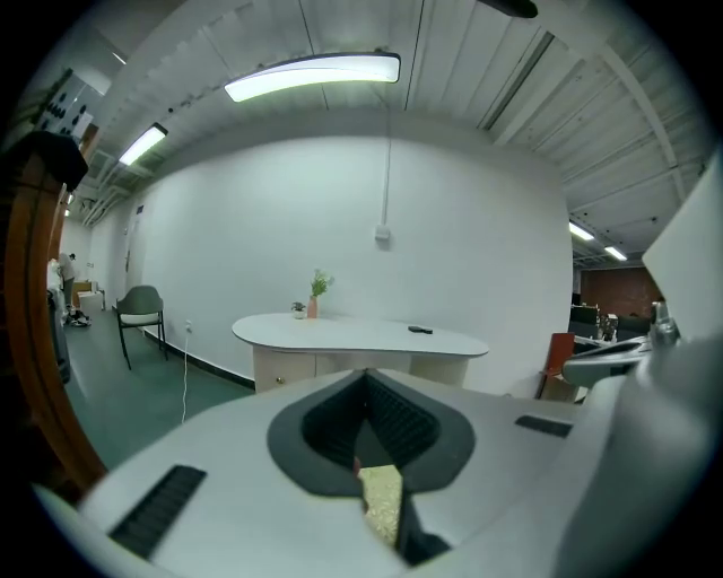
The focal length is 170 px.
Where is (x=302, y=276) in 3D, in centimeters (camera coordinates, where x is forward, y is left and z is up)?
(113.0, 41.9, 8.8)

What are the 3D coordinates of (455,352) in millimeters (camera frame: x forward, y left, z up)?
(594, -359, -250)

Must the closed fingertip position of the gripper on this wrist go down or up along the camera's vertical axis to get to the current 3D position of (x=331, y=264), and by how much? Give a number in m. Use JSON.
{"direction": "up", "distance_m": 0.214}

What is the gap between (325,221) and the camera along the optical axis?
111.3 centimetres

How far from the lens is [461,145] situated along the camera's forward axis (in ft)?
3.401

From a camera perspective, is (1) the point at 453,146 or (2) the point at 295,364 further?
(1) the point at 453,146

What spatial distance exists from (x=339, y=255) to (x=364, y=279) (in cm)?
22.9

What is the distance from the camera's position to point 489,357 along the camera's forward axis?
105.9cm

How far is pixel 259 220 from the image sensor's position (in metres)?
1.141

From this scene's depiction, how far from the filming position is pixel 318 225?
3.664 feet

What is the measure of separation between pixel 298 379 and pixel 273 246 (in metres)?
0.945

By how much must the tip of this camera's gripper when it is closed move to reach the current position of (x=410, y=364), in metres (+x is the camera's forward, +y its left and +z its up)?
(0.689, -0.229, -0.326)

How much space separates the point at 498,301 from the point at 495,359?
445 mm

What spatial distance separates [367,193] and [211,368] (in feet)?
6.816

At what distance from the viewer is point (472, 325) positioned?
1068 mm

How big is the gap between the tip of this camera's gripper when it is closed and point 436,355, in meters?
0.592

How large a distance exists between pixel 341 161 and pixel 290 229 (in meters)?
0.634

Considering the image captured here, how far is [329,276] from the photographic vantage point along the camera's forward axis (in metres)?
1.120

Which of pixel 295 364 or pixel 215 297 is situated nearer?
pixel 295 364

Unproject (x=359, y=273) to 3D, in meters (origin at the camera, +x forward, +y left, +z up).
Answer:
(1.109, 0.023, 0.098)

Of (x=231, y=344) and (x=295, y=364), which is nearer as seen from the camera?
(x=295, y=364)

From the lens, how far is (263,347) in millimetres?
508

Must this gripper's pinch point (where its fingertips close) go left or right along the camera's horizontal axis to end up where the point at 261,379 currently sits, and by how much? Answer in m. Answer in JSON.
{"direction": "left", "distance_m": 0.426}

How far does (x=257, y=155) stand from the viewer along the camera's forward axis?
3.702 ft

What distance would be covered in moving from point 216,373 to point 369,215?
195.8cm
